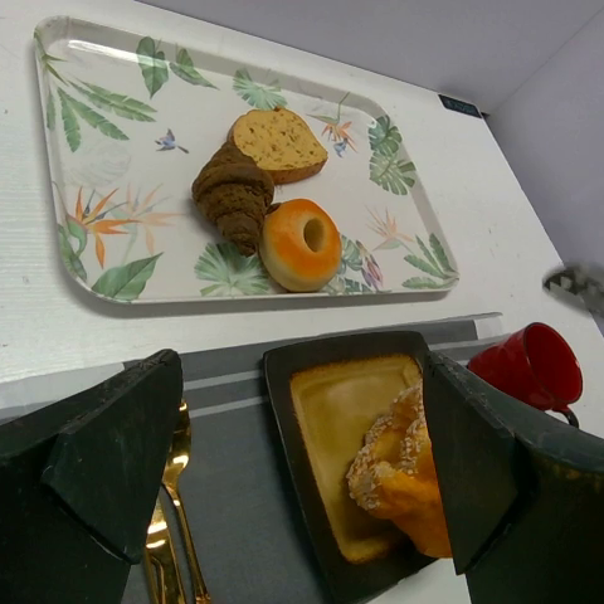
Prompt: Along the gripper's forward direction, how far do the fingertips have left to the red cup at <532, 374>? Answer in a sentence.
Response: Only counting the approach direction, the red cup at <532, 374> is forward of the fingertip plane by 17.4 centimetres.

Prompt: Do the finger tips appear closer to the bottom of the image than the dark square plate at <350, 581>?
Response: No.

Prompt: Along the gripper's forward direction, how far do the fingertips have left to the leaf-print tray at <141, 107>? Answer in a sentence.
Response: Only counting the approach direction, the leaf-print tray at <141, 107> is forward of the fingertip plane by 36.7 centimetres.

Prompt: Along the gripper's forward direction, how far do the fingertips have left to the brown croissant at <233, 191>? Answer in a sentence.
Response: Only counting the approach direction, the brown croissant at <233, 191> is forward of the fingertip plane by 26.0 centimetres.

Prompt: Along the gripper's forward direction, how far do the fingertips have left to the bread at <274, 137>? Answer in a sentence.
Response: Only counting the approach direction, the bread at <274, 137> is forward of the fingertip plane by 38.4 centimetres.

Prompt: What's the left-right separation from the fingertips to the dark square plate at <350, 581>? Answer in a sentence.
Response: With respect to the gripper tips, the lateral displacement of the dark square plate at <350, 581> is 2.9 centimetres right.

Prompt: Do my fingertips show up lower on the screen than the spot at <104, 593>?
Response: No.

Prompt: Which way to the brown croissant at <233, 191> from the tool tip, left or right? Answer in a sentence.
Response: The lateral correction needed for the brown croissant at <233, 191> is to the left.

